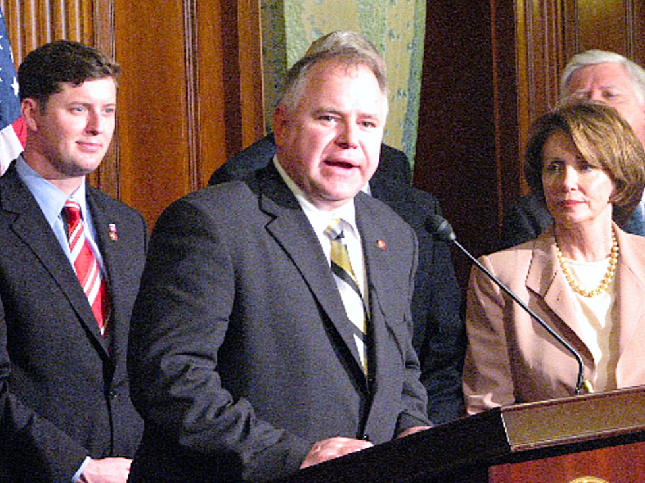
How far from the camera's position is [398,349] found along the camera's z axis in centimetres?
414

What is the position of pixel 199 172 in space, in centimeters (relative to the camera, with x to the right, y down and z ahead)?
(-45, -25, 736)

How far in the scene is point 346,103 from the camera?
4.00 metres

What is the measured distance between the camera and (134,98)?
7.20 m

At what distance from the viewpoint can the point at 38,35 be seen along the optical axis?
21.1 feet

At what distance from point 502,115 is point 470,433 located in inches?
225

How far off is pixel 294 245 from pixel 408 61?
14.5 feet

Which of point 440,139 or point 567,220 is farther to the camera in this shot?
point 440,139

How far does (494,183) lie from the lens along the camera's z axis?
332 inches

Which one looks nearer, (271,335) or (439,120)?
(271,335)

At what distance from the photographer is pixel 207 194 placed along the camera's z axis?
12.7 ft

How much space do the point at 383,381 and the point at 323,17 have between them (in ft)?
12.9

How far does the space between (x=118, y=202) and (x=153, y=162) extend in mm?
1531

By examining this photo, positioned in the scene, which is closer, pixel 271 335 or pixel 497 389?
pixel 271 335

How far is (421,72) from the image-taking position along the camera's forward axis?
28.0 feet

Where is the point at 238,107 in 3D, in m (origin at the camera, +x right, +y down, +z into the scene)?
(-0.31, -0.50, 7.50)

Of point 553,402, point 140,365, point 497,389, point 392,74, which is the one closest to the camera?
point 553,402

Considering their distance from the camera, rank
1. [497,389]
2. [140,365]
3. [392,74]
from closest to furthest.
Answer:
[140,365] → [497,389] → [392,74]

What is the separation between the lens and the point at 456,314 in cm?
624

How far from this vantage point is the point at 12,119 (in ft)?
19.9

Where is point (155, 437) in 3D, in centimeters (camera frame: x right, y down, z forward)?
(-31, 36, 369)

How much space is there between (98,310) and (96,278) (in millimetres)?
109

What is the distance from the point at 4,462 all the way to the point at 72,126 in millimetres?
1079
